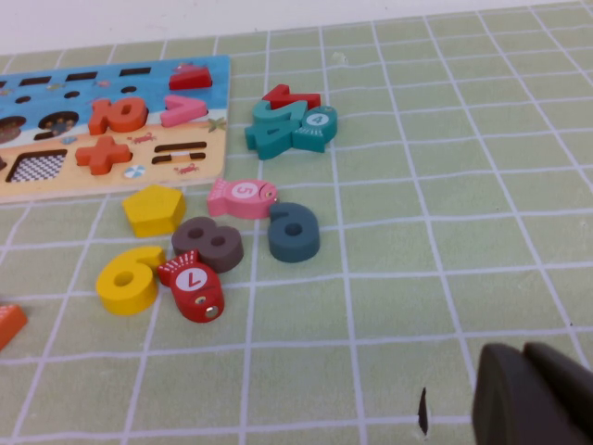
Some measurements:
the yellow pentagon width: 1.3 in.
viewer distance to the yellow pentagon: 12.5 in.
